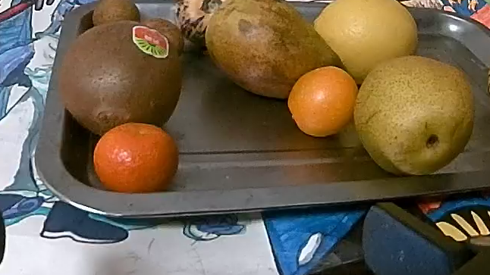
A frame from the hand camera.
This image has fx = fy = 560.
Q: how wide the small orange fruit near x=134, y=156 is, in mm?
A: about 34 mm
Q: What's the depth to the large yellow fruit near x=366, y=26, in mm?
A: about 301 mm
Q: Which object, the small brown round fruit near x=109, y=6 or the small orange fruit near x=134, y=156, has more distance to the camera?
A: the small brown round fruit
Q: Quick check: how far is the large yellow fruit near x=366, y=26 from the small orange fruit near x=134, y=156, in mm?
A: about 157 mm
